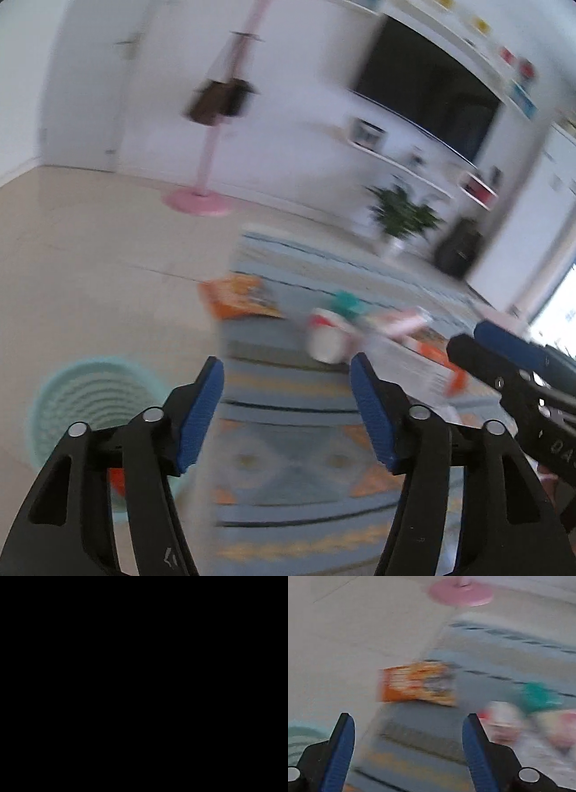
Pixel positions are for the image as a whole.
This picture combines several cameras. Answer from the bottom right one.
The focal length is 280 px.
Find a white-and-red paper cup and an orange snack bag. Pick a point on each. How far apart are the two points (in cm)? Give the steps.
White-and-red paper cup: pixel (500, 718), depth ≈ 32.3 cm
Orange snack bag: pixel (418, 682), depth ≈ 41.2 cm
Gap in the image plane ≈ 10.4 cm
Depth gap = 41.2 - 32.3 = 8.9 cm
Total distance = sqrt(gap in the image plane^2 + depth gap^2) = sqrt(10.4^2 + 8.9^2) = 13.7 cm
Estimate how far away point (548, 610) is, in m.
1.441
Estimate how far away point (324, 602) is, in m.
1.570
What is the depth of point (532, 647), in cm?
49.2
